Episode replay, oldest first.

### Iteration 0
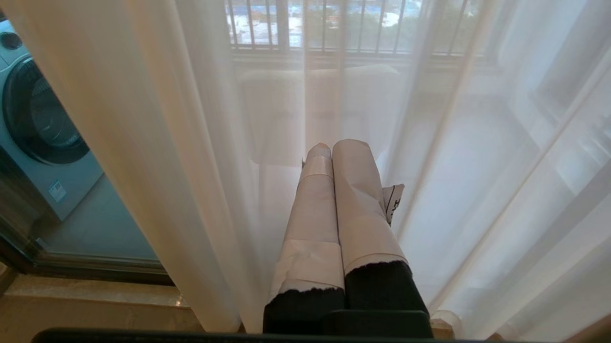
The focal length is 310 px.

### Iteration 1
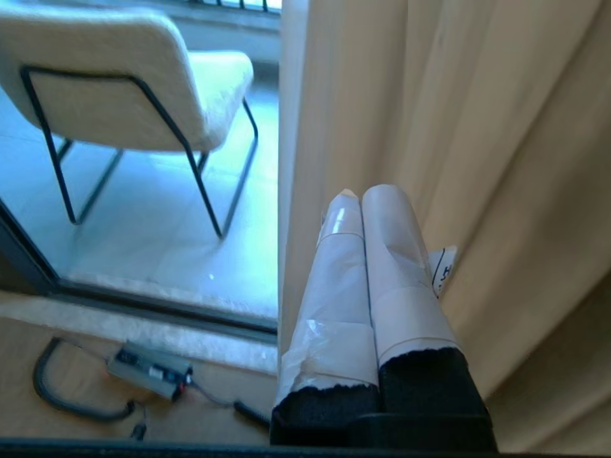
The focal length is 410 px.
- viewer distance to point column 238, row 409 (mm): 1205
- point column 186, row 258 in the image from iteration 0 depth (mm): 773
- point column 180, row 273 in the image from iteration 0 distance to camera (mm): 798
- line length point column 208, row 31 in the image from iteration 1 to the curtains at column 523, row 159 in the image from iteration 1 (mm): 2258
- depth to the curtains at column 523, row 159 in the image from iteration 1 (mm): 331
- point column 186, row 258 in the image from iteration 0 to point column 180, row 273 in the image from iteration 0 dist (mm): 57
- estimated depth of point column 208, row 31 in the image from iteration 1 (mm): 2225
